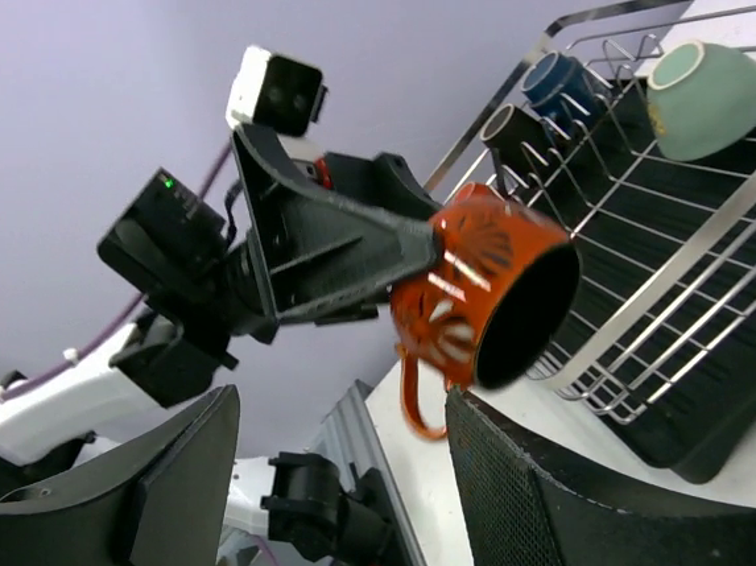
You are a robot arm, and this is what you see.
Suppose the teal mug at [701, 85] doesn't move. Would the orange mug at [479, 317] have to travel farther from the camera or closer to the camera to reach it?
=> farther
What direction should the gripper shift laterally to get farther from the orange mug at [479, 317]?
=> left
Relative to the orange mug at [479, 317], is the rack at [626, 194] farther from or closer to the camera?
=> farther
